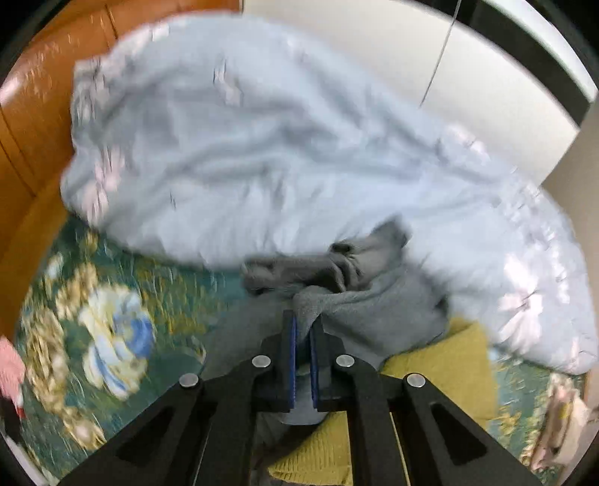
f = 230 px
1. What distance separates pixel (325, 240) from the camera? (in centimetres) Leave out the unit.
30.8
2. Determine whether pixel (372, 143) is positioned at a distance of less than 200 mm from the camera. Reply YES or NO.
NO
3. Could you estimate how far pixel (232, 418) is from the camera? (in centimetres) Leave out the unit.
4.3
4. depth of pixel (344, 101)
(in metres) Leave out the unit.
0.451
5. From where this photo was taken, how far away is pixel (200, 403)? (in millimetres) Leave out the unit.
50
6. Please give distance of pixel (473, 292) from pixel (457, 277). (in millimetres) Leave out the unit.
52
